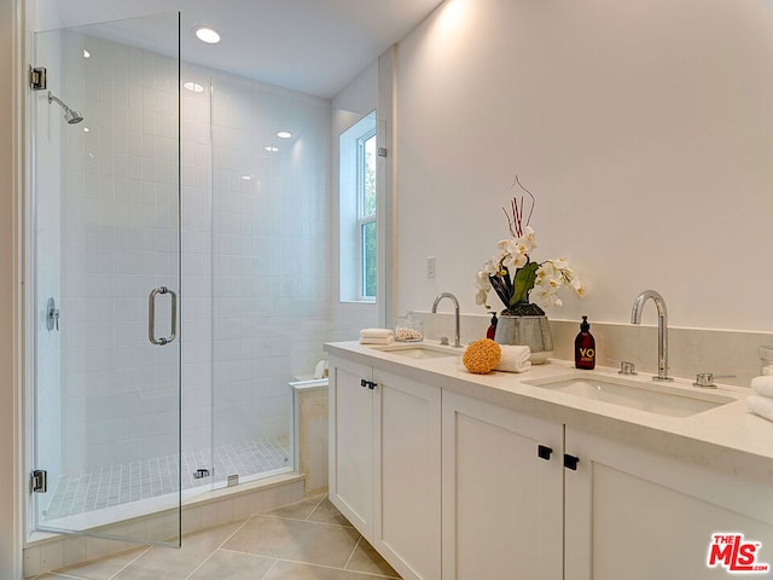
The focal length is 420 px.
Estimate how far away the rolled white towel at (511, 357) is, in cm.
128.1
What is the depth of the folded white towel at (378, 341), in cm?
195.4
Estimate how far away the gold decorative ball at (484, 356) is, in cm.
126.1
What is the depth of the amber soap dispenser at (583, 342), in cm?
134.3
